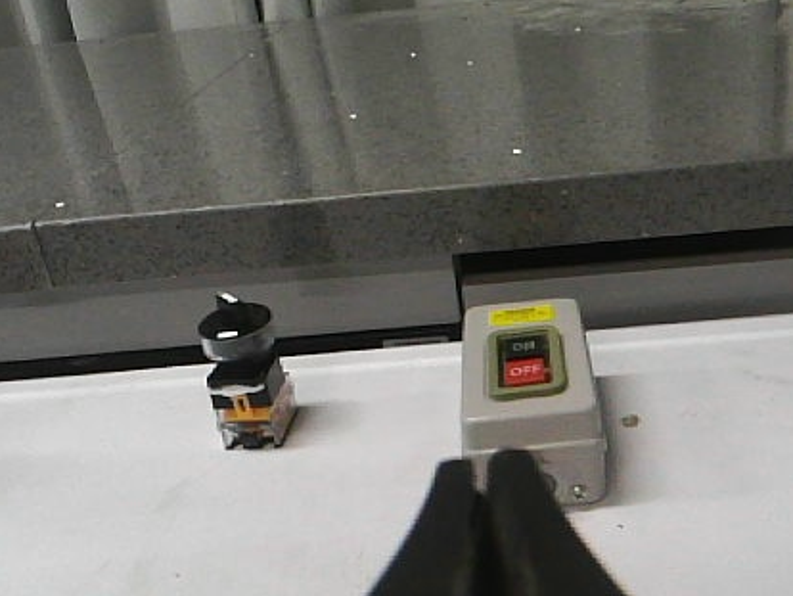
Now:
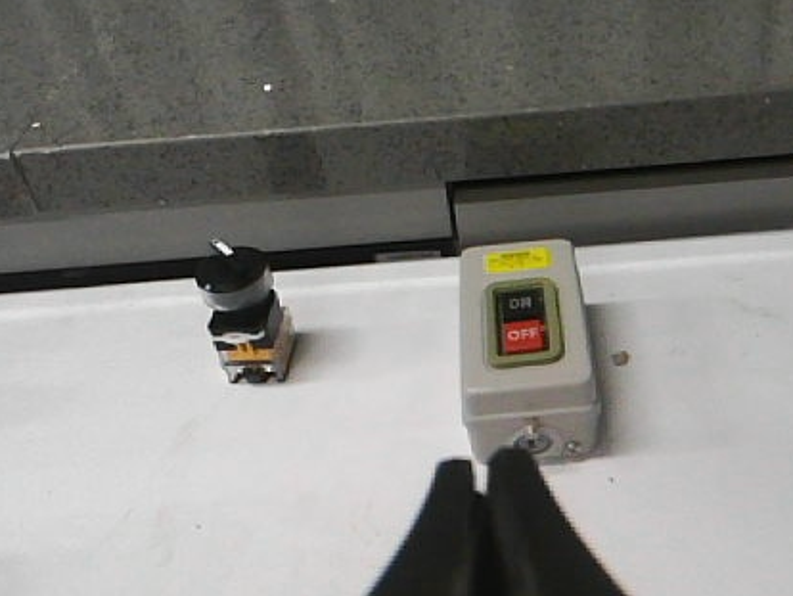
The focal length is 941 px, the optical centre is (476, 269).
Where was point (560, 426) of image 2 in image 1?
[564, 463]
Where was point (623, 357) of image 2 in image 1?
[633, 419]
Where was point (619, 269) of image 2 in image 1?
[628, 347]
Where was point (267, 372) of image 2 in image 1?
[264, 437]
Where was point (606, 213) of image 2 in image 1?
[614, 294]
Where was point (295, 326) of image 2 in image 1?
[297, 399]
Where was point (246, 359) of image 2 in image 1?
[243, 419]
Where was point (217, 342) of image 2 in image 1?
[214, 396]
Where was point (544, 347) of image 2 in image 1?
[547, 380]
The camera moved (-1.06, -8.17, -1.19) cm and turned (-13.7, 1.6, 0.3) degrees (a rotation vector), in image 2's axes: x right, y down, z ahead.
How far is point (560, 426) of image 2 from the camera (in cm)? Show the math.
Same point in image 1: (564, 463)
Lens distortion: small
Without the rotation = (564, 463) rotated by (13.7, -1.6, -0.3) degrees = (536, 235)
Parallax in y = 235 - 426 = -191 px
Pixels from centre = 235 - 269 = -34 px
Depth = (focal length · move down - pixels from centre · move ahead) / parallax = (941 · (-8.17) - (-34) · (-1.19)) / (-191) = (-7687.97 - 40.46) / (-191) = -7728.43 / (-191) = 40.5 cm
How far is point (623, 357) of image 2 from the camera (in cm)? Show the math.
Same point in image 1: (633, 419)
Lens distortion: small
Without the rotation = (633, 419) rotated by (13.7, -1.6, -0.3) degrees = (605, 192)
Parallax in y = 192 - 357 = -165 px
Pixels from centre = 192 - 269 = -77 px
Depth = (focal length · move down - pixels from centre · move ahead) / parallax = (941 · (-8.17) - (-77) · (-1.19)) / (-165) = (-7687.97 - 91.63) / (-165) = -7779.6 / (-165) = 47.1 cm
